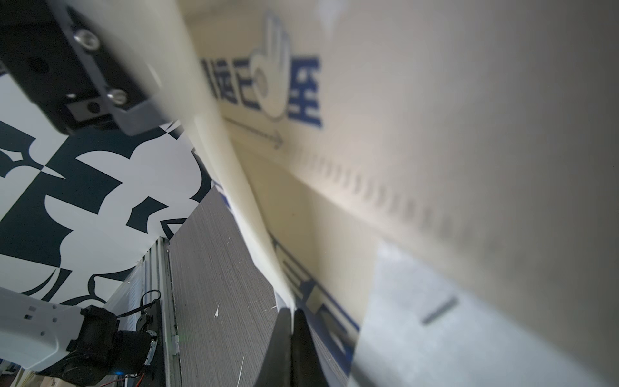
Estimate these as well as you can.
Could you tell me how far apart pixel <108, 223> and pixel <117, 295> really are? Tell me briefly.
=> roughly 8.2 inches
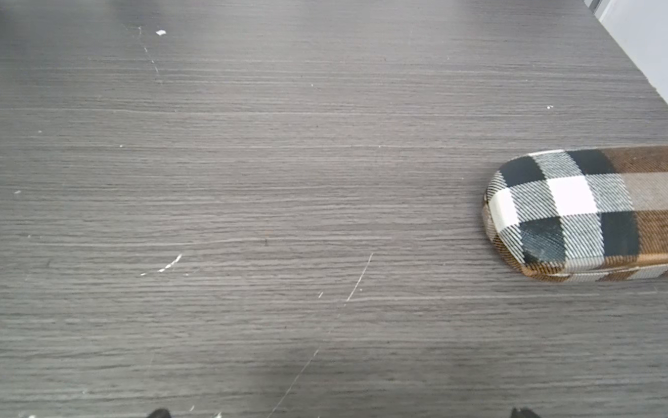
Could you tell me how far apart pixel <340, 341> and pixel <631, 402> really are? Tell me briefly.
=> roughly 4.7 inches
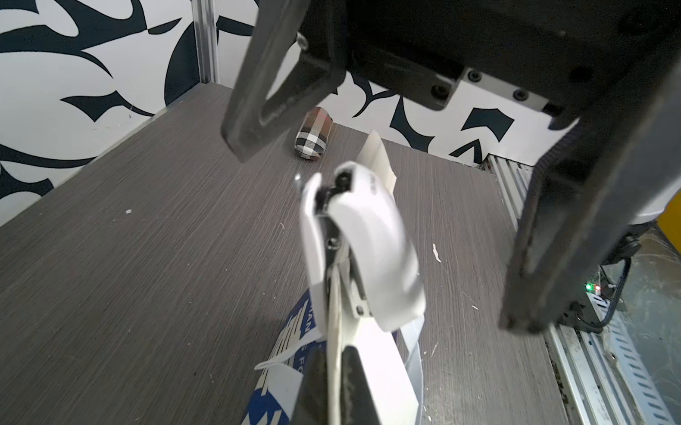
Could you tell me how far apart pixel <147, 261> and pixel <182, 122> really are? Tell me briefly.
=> roughly 12.1 inches
